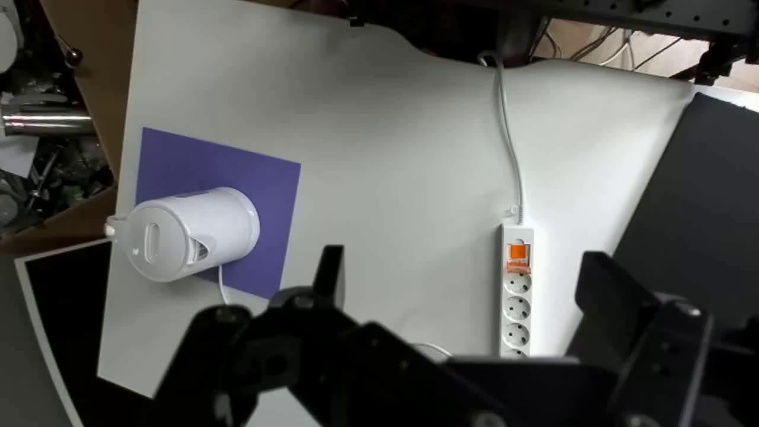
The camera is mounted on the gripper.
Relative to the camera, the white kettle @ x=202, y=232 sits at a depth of 64.2 centimetres.
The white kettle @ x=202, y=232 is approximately 12.1 centimetres in width.
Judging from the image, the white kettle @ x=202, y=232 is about 21.6 centimetres long.
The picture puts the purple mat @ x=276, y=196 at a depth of 77.5 centimetres.
